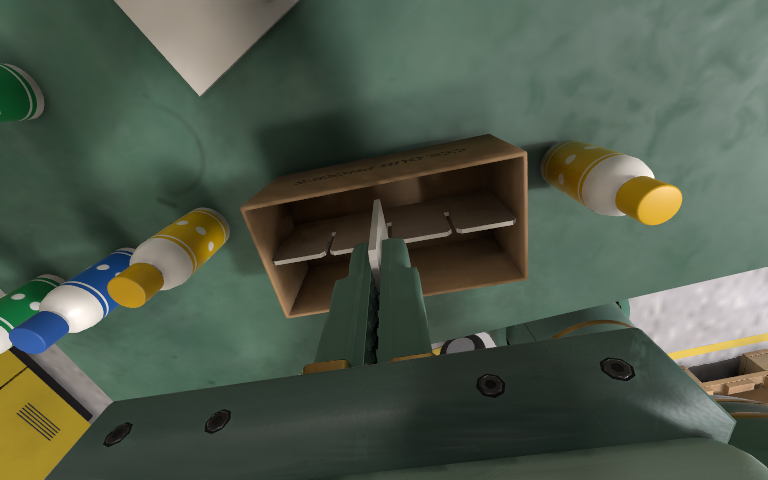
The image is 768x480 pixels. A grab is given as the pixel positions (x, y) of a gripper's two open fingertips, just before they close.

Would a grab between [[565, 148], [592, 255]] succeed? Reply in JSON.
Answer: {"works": false, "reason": "slips"}

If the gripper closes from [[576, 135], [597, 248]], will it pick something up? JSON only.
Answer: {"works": false, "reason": "slips"}

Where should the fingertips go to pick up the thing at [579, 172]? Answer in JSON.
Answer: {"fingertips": [[586, 226], [649, 140]]}

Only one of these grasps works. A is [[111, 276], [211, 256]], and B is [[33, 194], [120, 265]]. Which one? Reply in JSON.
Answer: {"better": "A", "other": "finger_hits_object"}

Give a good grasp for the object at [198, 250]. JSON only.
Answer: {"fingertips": [[125, 233], [194, 292]]}

